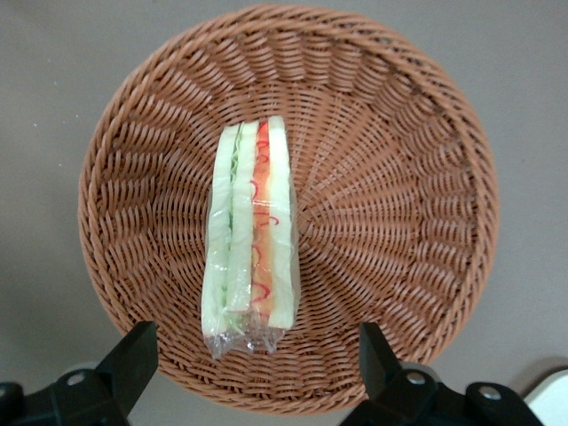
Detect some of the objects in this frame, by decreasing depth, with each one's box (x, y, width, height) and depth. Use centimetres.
- brown wicker basket: [79, 5, 419, 409]; 27.0 cm
- wrapped sandwich: [201, 116, 99, 243]; 17.9 cm

